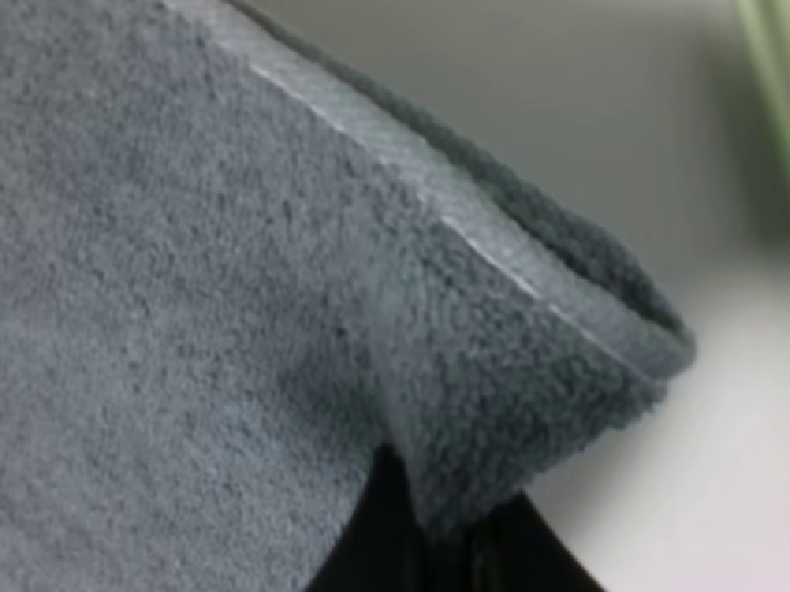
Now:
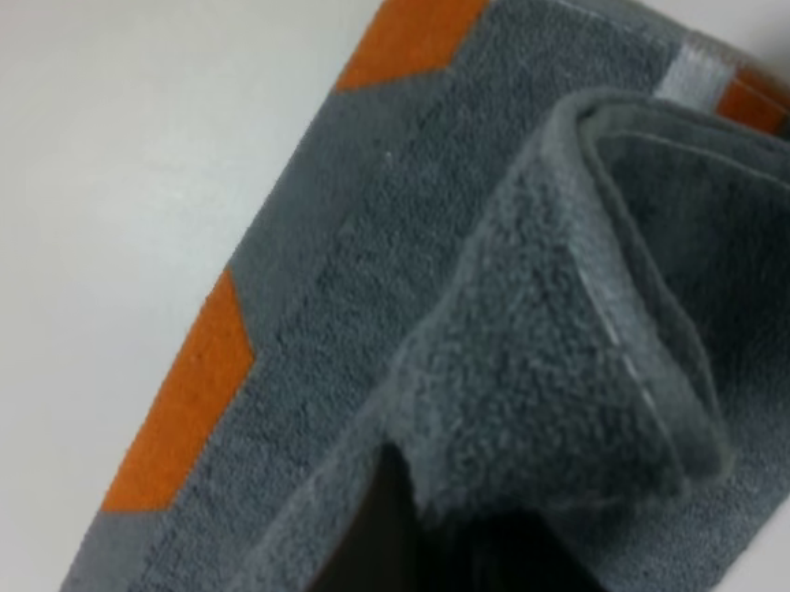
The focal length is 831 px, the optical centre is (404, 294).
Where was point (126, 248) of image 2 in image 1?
out of view
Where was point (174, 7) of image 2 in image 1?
out of view
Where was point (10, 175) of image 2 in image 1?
out of view
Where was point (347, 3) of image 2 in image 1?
out of view
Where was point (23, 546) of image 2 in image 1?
out of view
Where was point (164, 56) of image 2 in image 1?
out of view
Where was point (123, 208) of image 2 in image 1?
out of view
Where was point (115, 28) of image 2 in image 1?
out of view
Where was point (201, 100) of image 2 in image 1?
out of view
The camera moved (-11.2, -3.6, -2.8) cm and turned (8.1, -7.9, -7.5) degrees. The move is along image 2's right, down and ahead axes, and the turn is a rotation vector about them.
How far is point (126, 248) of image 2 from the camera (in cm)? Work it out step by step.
In image 1: out of view, so can't triangulate
Estimated depth: about 23.9 cm
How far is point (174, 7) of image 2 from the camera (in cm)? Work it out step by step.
In image 1: out of view, so can't triangulate
Estimated depth: about 21.8 cm
